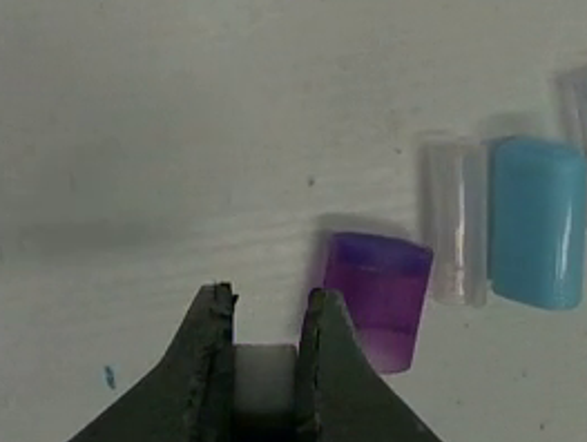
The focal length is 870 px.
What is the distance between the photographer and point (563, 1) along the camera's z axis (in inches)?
8.29

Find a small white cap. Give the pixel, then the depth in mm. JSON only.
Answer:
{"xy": [262, 387], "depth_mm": 113}

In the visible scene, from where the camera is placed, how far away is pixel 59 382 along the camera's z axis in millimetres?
210

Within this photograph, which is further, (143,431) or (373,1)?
(373,1)

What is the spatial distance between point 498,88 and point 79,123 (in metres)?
0.101

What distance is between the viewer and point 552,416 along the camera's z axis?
0.245m

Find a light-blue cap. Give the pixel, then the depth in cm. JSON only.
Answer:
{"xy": [536, 222], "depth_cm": 20.8}

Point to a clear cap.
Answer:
(445, 251)

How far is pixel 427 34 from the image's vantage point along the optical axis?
20.5cm

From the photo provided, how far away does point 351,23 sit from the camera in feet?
0.659

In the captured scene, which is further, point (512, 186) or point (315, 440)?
point (512, 186)

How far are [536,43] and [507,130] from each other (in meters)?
0.023

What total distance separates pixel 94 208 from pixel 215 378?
10.6 cm

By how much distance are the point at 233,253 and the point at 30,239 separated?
46mm

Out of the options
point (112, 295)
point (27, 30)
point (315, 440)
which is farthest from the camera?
point (112, 295)

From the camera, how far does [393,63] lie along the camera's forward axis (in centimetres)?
20.6

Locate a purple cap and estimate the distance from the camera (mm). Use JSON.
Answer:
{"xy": [376, 298], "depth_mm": 209}

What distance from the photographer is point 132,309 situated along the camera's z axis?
20.9 centimetres

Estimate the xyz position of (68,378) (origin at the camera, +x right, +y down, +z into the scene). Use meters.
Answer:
(-0.053, 0.037, 0.211)

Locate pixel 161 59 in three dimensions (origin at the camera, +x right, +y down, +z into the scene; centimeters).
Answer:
(-2.9, -3.6, 19.4)

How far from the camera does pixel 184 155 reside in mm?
201
